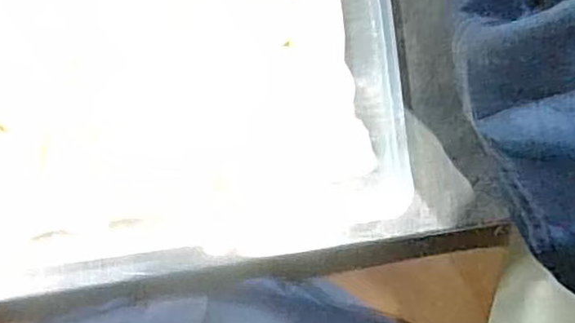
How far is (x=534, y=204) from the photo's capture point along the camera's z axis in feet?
0.948

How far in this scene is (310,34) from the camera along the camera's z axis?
283mm

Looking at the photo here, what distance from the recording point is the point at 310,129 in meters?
0.302

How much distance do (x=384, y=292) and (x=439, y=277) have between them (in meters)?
0.035

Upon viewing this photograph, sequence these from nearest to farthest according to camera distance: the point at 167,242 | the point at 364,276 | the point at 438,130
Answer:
the point at 167,242 < the point at 438,130 < the point at 364,276

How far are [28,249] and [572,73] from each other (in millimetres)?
215

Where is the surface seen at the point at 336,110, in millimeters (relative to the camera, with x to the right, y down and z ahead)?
(22, -25, 301)

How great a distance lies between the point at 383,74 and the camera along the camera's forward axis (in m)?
0.302

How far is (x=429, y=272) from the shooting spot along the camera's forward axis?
1.369 ft

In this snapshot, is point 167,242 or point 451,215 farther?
point 451,215

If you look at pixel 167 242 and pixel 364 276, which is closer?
pixel 167 242

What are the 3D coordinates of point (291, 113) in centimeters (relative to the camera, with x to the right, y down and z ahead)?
(0.1, -2.3, 29.7)

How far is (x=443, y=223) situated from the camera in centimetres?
32.2

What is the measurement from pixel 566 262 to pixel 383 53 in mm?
119

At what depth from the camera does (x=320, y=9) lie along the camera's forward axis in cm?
28.1

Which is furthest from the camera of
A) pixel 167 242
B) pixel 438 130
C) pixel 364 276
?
pixel 364 276

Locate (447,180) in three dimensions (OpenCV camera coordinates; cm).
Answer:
(7.4, 0.8, 31.9)

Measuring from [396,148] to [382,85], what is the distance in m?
0.031

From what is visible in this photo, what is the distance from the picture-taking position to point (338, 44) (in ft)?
0.952

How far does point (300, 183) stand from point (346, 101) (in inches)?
1.79

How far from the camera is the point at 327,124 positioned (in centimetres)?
30.2

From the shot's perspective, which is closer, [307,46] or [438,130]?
[307,46]

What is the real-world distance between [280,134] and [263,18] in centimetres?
5.7
